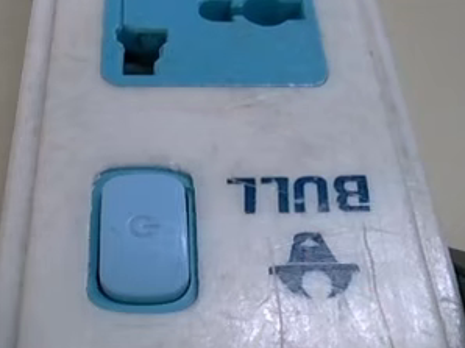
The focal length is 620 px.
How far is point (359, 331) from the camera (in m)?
0.070
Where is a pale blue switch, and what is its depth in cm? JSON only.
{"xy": [144, 242], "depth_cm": 7.5}
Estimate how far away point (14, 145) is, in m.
0.086
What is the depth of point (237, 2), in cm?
9.8
